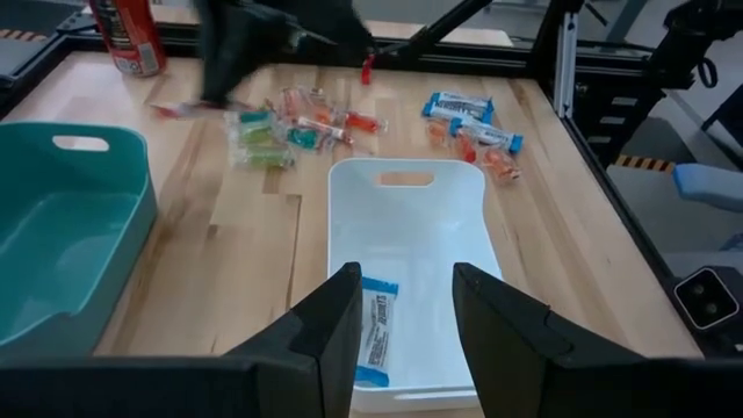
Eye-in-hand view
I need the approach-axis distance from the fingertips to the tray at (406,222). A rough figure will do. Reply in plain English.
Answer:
26 centimetres along the approach axis.
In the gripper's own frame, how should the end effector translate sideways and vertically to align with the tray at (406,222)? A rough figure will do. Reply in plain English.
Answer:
Shift 2 centimetres right and 8 centimetres down.
